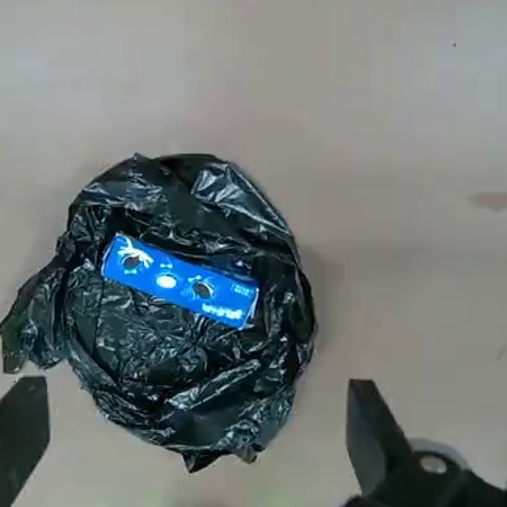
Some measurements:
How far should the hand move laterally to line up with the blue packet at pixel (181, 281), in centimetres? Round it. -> left 5
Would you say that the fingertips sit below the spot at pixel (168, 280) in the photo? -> yes
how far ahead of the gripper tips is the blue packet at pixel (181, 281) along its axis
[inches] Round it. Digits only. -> 16
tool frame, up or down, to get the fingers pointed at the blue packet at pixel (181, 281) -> down
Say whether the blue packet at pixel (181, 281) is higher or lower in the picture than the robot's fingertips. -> higher
